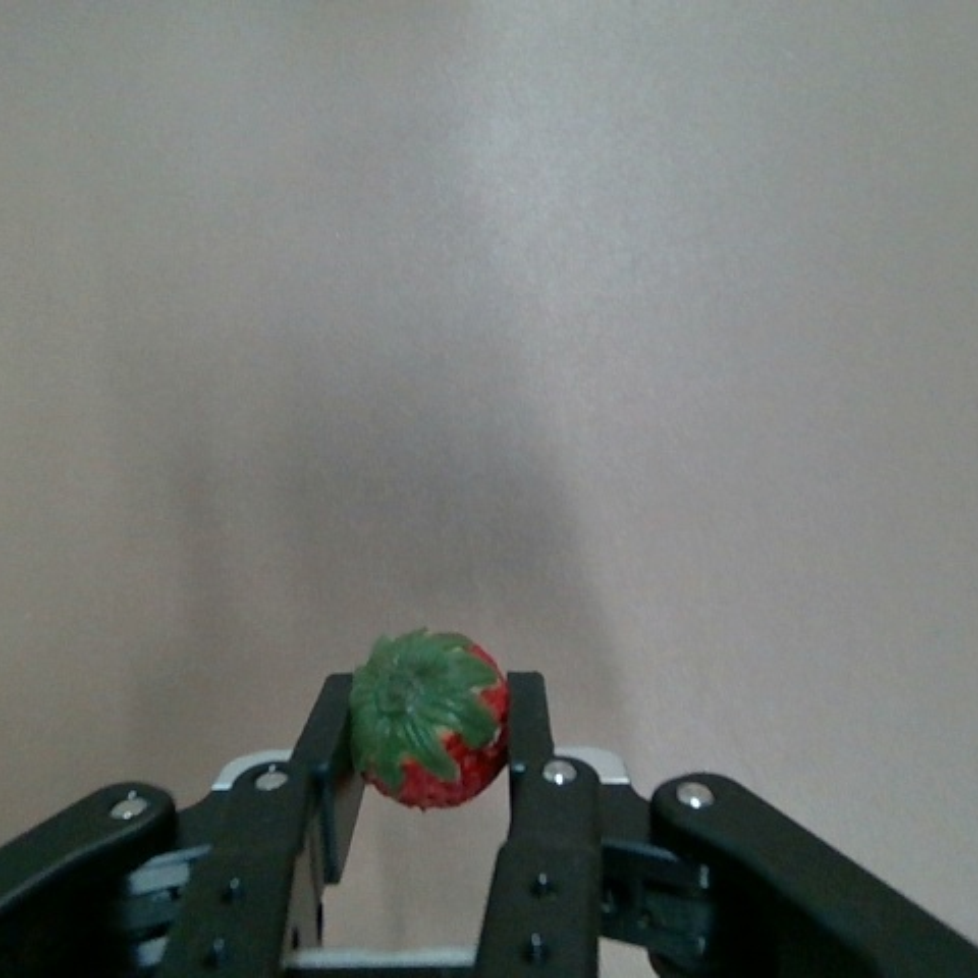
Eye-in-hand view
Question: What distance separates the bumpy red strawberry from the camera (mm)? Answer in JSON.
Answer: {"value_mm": 136}

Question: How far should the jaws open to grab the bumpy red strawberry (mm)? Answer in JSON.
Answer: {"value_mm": 27}

